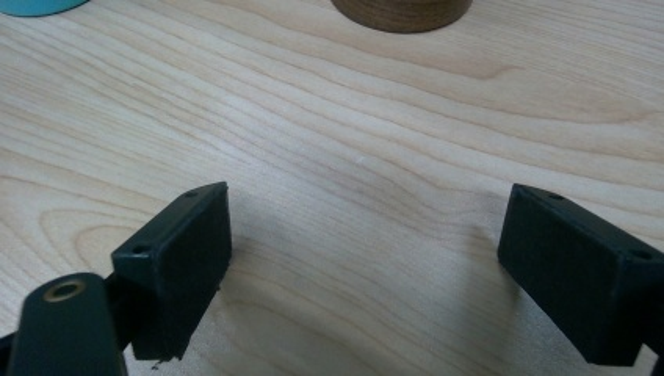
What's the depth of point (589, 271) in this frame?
~6.2 centimeters

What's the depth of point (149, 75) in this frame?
~13.6 centimeters

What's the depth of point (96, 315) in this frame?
~5.0 centimeters

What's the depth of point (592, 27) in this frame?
~14.7 centimeters

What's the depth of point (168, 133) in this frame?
~12.3 centimeters

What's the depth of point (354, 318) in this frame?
~9.3 centimeters

